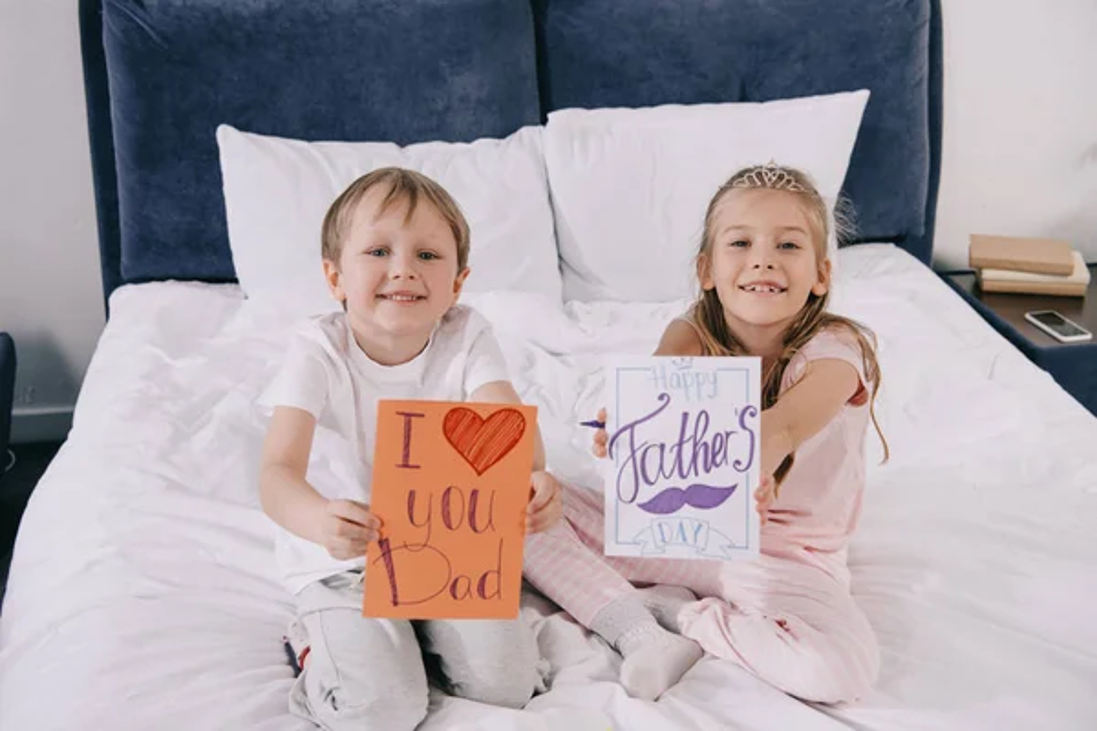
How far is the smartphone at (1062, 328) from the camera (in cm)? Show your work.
Edges: (1024, 315), (1092, 338)
True size parallel to the image plane ~ 14.5 cm
Size in pixels = sqrt((1092 - 1024)**2 + (338 - 315)**2) = 72 px
Focal length ~ 1020 px
Depth = focal length * true size / size in pixels = 1020 * 14.5 / 72 = 205.4 cm
